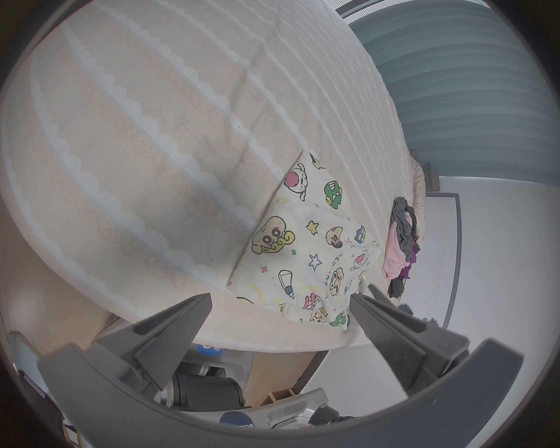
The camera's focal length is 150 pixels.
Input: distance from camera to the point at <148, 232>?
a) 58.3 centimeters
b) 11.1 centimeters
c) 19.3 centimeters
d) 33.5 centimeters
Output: b) 11.1 centimeters
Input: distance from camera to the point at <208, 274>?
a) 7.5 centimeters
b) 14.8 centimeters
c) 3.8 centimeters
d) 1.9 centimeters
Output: b) 14.8 centimeters
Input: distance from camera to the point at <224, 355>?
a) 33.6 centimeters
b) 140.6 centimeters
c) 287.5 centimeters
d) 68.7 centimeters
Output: a) 33.6 centimeters
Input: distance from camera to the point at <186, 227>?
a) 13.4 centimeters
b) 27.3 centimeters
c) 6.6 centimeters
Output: a) 13.4 centimeters
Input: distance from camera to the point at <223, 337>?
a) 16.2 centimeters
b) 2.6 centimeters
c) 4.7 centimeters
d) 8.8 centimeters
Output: a) 16.2 centimeters
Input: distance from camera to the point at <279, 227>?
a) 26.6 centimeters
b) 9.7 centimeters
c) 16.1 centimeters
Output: c) 16.1 centimeters
